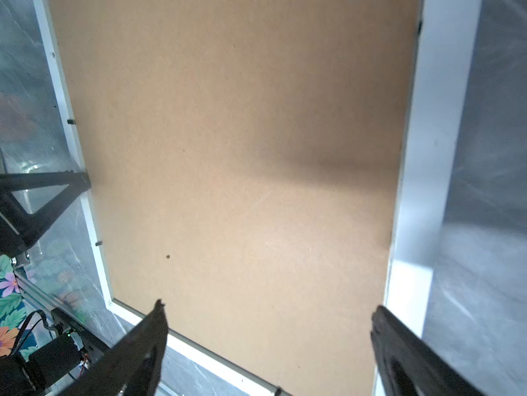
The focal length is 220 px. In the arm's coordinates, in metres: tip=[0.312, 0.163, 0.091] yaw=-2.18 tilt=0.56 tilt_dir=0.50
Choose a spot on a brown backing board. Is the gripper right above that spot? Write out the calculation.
Brown backing board: pixel (239, 105)
Going straight down, the gripper lands at: (309, 253)
Offset right in the image ≈ -0.048 m
Offset up in the image ≈ 0.090 m
Image right, in the arm's axes = (cos(yaw), sin(yaw)) = (cos(-2.18), sin(-2.18)) = (-0.572, -0.820)
Image up, in the arm's axes = (-sin(yaw), cos(yaw)) = (0.820, -0.572)
Move = offset right × image right + offset up × image up = -0.048 × (-0.572, -0.820) + 0.090 × (0.820, -0.572) = (0.101, -0.012) m
Target = tip + move = (0.312, 0.163) + (0.101, -0.012) = (0.413, 0.151) m
Length of the move = √(0.101² + (-0.012)²) = 0.102 m
Lined up (within 0.02 m)? 0.102 ≥ 0.02, so no
